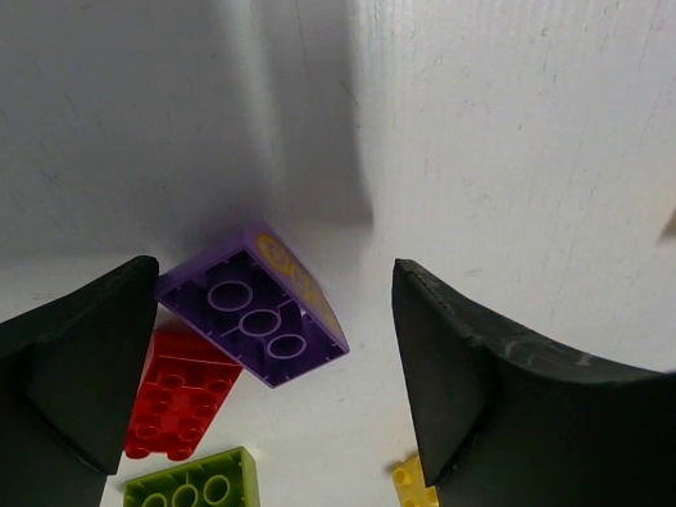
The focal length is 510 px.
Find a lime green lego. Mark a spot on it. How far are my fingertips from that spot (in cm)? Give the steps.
Where the fingertips would meet: at (272, 268), depth ~ 14.9 cm
Lime green lego: at (191, 492), depth ~ 24.4 cm
Ahead = object depth - fingertip depth = 24.4 - 14.9 = 9.5 cm
Right of the fingertips ~ -4.3 cm
Down from the fingertips ~ 12.0 cm
Total distance = sqrt(ahead**2 + right**2 + down**2) = sqrt(9.5**2 + (-4.3)**2 + 12.0**2) = 15.9 cm
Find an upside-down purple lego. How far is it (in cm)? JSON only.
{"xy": [255, 316], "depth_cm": 15.8}
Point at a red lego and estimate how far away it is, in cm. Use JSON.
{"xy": [178, 393], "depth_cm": 17.9}
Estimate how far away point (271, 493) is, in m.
0.286
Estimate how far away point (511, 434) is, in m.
0.067
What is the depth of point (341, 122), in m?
0.141
